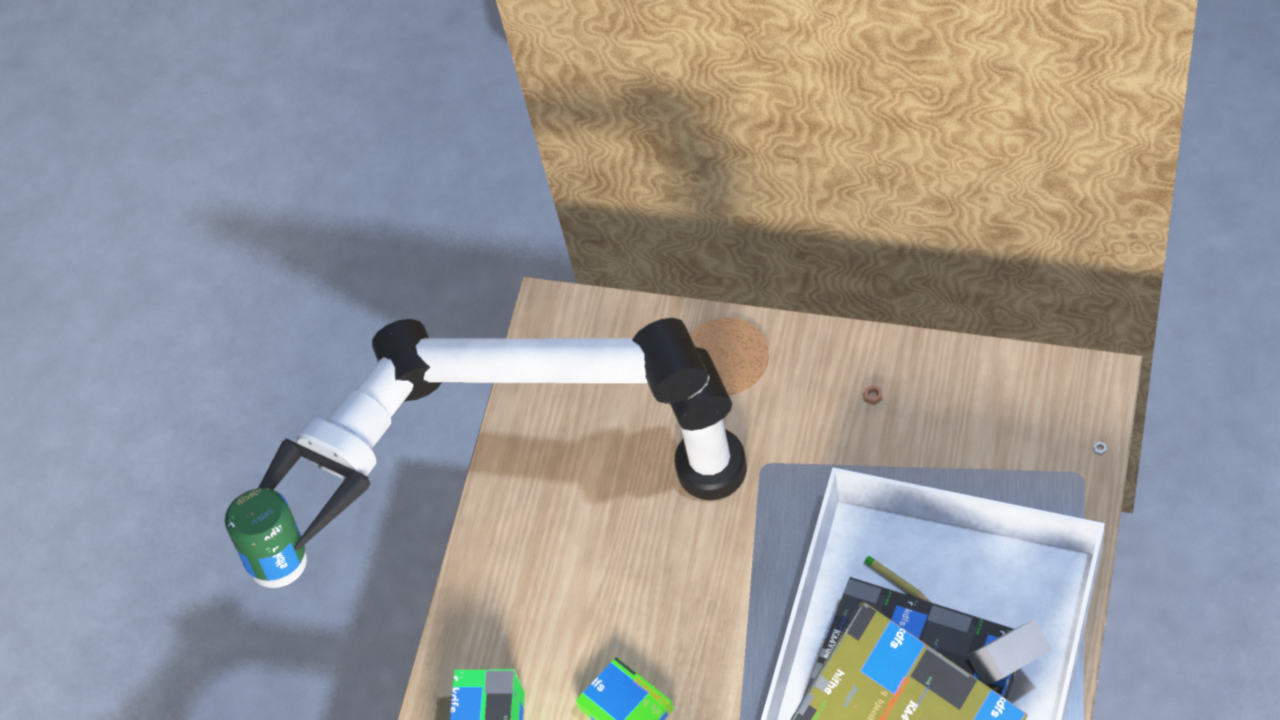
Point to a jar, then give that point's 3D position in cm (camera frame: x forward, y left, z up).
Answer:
(265, 537), at (240.8, 38.1, -18.1)

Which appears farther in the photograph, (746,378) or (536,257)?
(536,257)

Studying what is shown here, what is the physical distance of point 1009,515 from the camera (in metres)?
2.58

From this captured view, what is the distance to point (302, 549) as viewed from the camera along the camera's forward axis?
8.113 ft

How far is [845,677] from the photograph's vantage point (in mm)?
2400

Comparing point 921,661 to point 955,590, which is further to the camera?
point 955,590

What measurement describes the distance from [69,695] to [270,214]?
0.86 m

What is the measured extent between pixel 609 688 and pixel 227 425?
1.29 meters

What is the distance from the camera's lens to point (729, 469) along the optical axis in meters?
2.67

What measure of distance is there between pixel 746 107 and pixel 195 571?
1300 millimetres

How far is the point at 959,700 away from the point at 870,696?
9.6 cm

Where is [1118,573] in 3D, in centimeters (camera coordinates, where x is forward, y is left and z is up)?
(337.1, -68.2, -30.4)

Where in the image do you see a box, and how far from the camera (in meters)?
[623,696], 2.559 meters

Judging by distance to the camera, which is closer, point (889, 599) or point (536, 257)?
point (889, 599)

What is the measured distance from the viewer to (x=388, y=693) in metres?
3.42

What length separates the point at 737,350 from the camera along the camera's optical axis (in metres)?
2.78

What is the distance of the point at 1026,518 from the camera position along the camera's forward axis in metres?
2.57

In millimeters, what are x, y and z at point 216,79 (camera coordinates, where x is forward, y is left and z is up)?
(4018, 719, 476)

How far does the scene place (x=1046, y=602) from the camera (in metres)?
2.58
